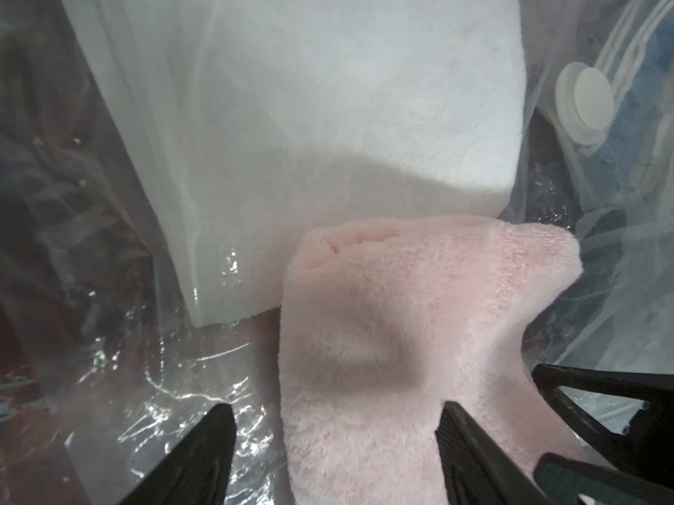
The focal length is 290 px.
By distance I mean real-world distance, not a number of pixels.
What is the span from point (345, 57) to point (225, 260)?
90mm

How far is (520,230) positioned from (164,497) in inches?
5.98

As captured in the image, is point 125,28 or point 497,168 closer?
point 125,28

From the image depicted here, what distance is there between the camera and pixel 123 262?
0.351 feet

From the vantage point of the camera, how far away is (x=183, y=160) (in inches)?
4.38

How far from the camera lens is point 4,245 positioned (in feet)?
0.300

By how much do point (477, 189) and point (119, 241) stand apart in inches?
6.31

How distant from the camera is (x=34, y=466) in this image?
0.102m

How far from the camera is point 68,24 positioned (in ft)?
0.300

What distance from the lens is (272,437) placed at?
14.7cm

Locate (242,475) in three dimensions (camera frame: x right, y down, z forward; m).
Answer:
(-0.046, 0.102, 0.142)

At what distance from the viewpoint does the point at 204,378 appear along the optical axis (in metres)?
0.127

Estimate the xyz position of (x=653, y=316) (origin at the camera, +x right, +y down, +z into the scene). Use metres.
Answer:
(0.316, 0.059, 0.290)

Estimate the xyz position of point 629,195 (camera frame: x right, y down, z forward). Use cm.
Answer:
(24.0, -4.4, 23.8)

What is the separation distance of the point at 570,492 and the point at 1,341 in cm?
22.6

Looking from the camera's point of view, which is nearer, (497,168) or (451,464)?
(451,464)

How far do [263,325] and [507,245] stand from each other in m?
0.118

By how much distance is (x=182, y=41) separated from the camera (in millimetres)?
104

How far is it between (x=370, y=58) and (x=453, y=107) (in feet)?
0.142

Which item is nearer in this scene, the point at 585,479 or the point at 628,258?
the point at 585,479

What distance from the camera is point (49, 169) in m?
0.094

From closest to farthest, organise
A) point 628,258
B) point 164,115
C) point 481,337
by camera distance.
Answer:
point 164,115
point 481,337
point 628,258

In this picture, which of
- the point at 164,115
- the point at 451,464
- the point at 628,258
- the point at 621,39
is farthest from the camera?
the point at 628,258
